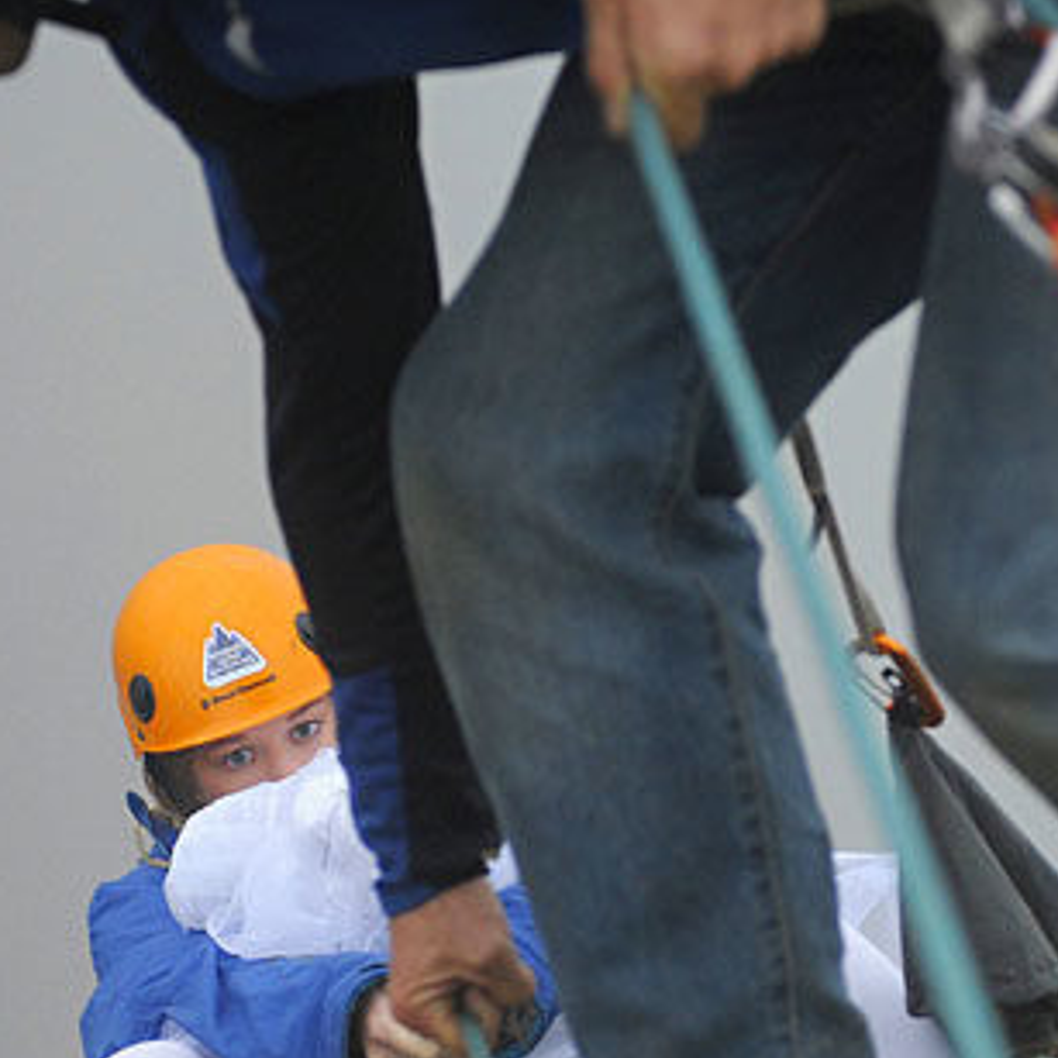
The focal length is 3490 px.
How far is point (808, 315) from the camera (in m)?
1.82
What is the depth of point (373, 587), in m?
1.98
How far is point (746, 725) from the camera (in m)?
1.82
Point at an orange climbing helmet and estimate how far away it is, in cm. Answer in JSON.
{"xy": [211, 649], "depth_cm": 326.4}
